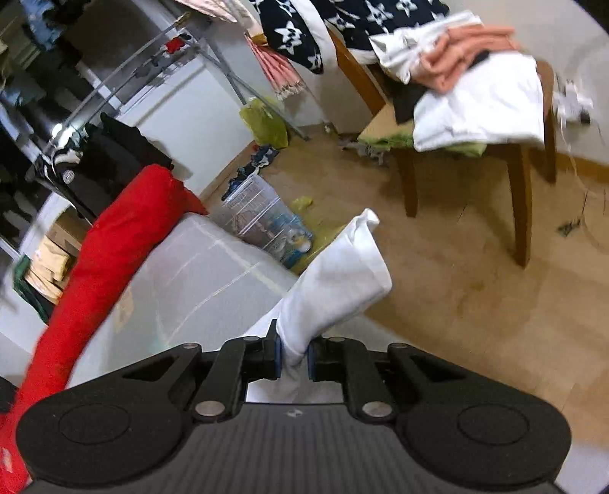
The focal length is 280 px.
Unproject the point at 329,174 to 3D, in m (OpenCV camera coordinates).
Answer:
(0.156, -0.418, 1.325)

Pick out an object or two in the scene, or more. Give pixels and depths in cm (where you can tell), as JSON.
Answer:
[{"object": "drying rack", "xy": [131, 62]}, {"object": "clear plastic bin", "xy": [262, 224]}, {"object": "wooden chair", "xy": [519, 203], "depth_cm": 41.7}]

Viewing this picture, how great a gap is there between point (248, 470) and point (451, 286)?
0.743m

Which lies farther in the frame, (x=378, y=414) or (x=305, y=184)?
(x=305, y=184)

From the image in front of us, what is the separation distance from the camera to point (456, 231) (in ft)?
2.419

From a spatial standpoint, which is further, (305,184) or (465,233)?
(305,184)

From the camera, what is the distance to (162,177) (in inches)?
22.42

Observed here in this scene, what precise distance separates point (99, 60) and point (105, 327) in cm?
231.6

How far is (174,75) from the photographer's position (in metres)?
1.759

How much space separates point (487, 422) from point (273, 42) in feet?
2.081

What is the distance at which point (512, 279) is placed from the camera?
55.8 cm

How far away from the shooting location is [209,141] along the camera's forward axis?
2098mm

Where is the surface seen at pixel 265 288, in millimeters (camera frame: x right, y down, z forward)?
(-36, 31, 318)

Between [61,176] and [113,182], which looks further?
[113,182]

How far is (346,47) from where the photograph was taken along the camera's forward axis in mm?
479

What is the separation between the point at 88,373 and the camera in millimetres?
455

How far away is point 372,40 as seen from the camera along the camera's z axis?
1.437ft

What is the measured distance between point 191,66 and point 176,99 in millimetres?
318
